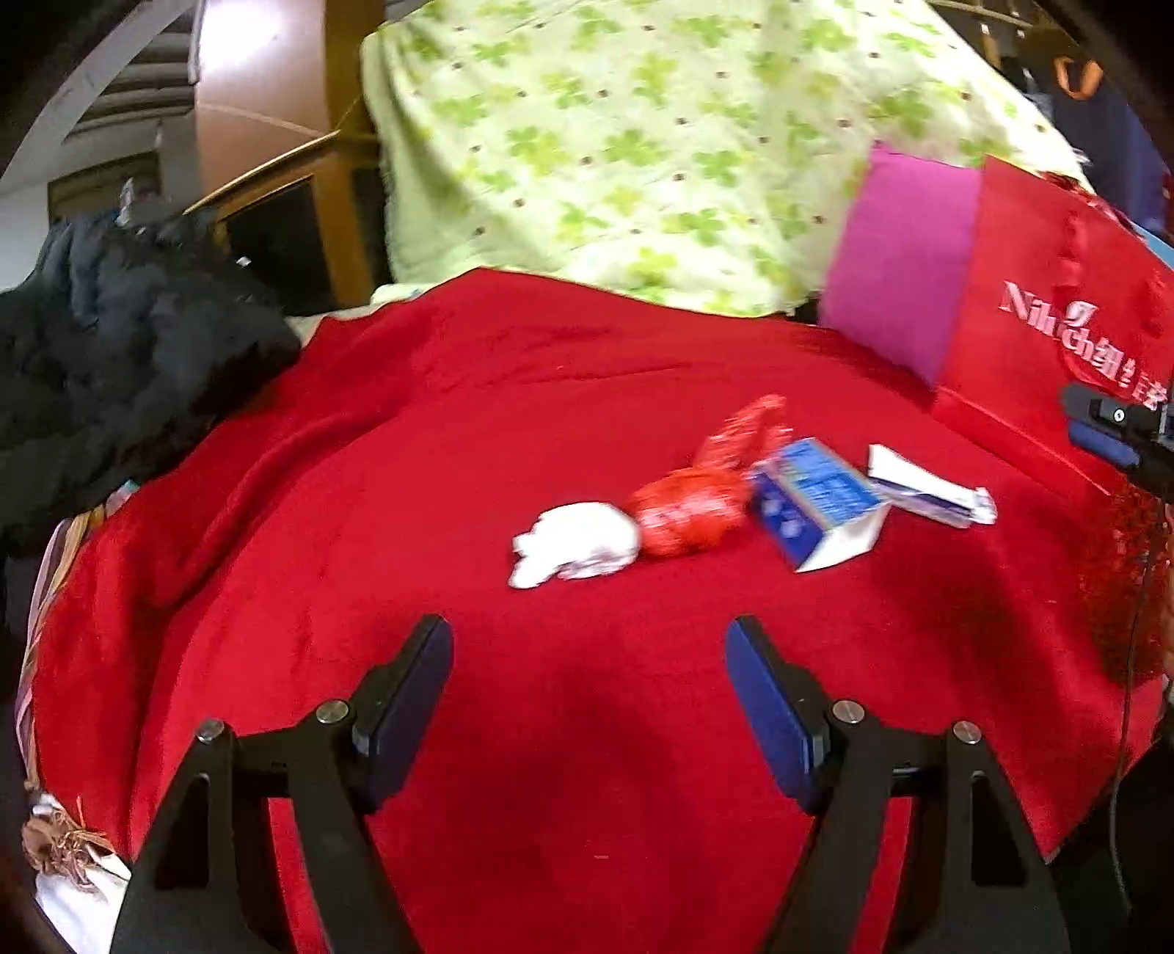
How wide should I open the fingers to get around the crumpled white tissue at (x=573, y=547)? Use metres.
approximately 0.05 m
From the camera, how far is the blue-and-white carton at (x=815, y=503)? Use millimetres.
approximately 261 mm
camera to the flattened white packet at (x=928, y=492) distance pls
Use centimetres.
approximately 28 cm
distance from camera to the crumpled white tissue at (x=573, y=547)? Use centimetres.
approximately 27 cm
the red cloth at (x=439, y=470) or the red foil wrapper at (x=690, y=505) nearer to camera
the red foil wrapper
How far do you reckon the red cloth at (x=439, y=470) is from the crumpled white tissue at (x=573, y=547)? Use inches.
approximately 8 in
